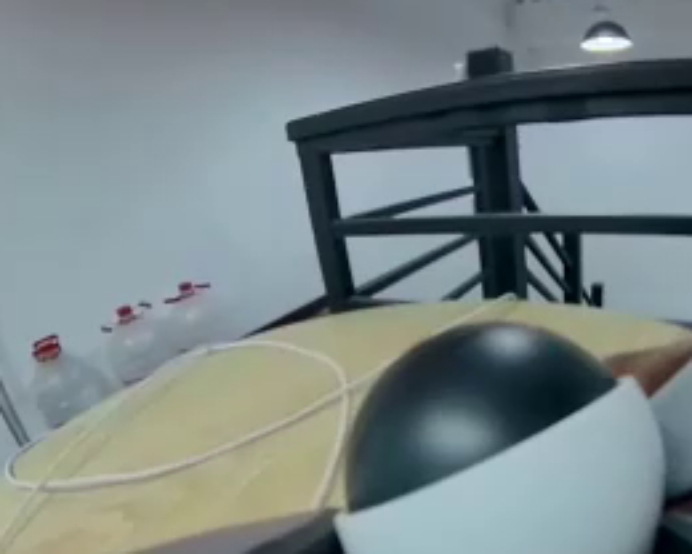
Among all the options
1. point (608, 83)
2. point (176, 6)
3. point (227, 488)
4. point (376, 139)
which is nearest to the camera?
point (227, 488)

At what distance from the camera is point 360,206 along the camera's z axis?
8.828 ft

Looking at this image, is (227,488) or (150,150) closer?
(227,488)

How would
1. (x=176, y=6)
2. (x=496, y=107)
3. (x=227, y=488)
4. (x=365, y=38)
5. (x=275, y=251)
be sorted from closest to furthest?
(x=227, y=488)
(x=496, y=107)
(x=176, y=6)
(x=275, y=251)
(x=365, y=38)

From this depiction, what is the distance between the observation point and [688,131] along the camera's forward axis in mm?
2711

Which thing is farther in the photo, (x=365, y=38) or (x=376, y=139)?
(x=365, y=38)

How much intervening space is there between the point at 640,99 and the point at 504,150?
113.5cm

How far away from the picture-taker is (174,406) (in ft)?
1.04

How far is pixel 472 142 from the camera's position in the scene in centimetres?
137.1

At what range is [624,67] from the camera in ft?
1.34

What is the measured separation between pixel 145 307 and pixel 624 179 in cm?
391.0

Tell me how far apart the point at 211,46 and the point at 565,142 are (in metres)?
3.26

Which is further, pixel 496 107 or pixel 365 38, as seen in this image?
pixel 365 38

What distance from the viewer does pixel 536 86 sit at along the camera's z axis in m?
0.49

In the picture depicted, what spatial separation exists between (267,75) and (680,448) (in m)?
2.45

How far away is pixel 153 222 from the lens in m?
1.82

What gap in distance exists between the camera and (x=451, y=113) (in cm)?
60.7

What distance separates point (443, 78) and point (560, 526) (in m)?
3.99

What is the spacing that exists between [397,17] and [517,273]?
2426mm

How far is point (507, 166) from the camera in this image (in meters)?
1.50

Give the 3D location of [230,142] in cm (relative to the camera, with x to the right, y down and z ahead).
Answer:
(-59.1, -66.1, 206.8)

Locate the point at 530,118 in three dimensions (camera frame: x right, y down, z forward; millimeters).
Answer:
(251, -238, 524)

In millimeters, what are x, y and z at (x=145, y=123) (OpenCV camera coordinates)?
(-889, -654, 1758)
